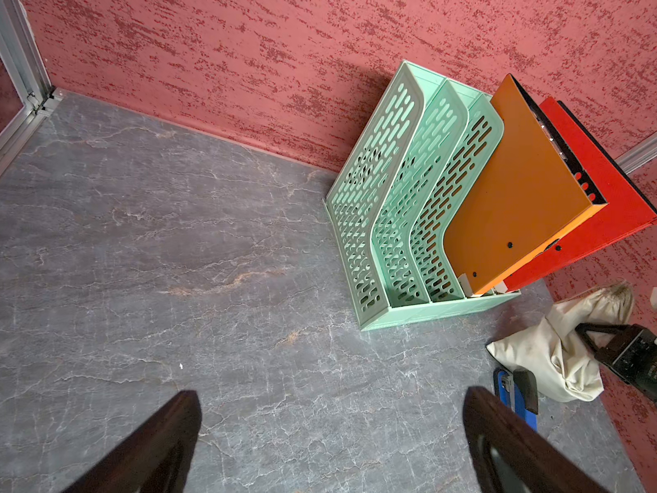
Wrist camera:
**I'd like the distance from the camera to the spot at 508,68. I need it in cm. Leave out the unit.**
49

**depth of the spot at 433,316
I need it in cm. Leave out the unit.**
50

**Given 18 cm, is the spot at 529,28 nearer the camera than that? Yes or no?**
No

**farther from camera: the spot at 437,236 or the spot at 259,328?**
spot at 437,236

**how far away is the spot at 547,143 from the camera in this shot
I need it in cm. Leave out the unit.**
33

